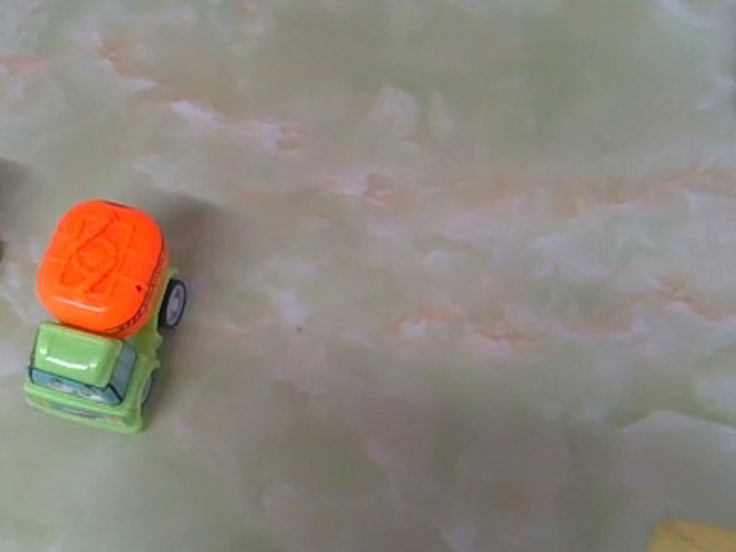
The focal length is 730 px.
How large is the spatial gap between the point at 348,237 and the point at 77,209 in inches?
2.78

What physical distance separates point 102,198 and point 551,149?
0.416ft

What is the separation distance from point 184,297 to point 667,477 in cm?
12.5

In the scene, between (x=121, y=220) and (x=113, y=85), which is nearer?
(x=121, y=220)

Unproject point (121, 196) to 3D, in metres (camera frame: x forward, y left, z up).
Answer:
(0.203, 0.070, 0.023)

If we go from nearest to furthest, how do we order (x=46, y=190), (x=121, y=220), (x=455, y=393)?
(x=121, y=220) → (x=455, y=393) → (x=46, y=190)

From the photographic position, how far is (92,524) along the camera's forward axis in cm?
17.1

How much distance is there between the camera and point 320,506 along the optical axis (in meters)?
0.17

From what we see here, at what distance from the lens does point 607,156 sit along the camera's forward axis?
0.21 metres

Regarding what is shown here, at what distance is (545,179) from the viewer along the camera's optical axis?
0.668 ft

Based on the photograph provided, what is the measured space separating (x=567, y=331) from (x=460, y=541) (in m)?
0.06

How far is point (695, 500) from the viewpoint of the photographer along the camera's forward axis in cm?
17.4

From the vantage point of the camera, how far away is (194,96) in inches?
8.46

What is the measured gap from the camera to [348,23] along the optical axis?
22.4 centimetres

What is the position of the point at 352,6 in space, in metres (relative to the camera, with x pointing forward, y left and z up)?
(0.226, 0.005, 0.083)

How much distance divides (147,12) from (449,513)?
17.4 centimetres

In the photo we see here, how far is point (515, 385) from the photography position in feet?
0.60

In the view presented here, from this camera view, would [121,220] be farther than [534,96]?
No

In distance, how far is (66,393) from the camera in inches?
6.42

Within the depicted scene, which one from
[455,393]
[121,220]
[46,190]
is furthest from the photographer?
[46,190]

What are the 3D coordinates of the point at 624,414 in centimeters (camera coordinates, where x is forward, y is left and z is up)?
(18.1, -6.1, -3.3)

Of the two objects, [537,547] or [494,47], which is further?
[494,47]

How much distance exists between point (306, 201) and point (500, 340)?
64mm
